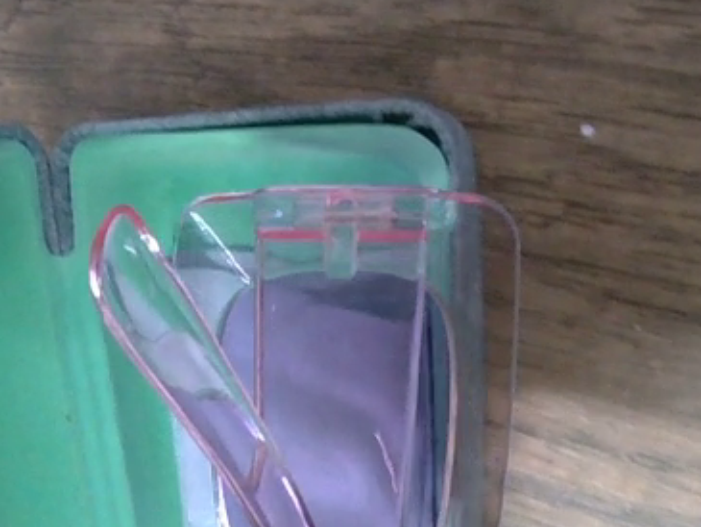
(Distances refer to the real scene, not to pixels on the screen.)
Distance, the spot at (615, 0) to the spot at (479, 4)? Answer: 0.7 inches.
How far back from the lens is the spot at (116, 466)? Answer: 5.7 inches.
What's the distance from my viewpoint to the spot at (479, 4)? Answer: 4.4 inches.
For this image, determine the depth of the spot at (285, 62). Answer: 4.8 inches.
